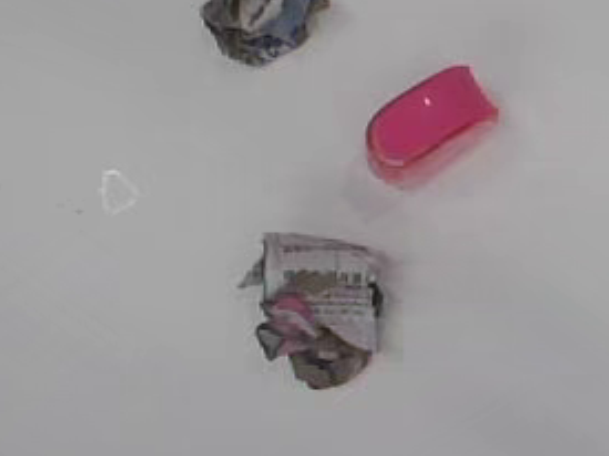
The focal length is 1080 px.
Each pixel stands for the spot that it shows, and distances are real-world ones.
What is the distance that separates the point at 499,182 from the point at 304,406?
9.1 cm

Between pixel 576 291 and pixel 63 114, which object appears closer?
pixel 576 291

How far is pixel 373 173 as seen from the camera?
13.20 inches

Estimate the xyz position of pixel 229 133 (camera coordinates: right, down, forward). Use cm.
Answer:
(-2.3, -2.9, 34.7)

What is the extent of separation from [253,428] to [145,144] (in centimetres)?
9.5

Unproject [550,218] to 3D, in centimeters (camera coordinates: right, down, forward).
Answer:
(7.5, -0.3, 32.6)

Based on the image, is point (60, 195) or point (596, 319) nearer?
point (596, 319)

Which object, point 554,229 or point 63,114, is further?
point 63,114

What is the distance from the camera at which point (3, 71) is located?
0.362 m

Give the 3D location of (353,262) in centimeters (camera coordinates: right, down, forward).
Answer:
(1.4, 1.0, 31.7)

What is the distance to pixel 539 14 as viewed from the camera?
33.3 centimetres

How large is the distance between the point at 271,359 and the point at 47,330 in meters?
0.081

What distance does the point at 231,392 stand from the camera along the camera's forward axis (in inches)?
13.31

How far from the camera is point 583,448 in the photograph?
0.317 metres

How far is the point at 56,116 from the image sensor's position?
35.7 cm

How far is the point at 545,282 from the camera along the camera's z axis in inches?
12.76

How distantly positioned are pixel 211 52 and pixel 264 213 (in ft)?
0.177

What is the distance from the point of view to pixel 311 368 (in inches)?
12.70

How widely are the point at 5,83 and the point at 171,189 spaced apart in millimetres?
64

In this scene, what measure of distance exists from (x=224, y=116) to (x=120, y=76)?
3.6 cm

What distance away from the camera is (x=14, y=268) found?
355 mm
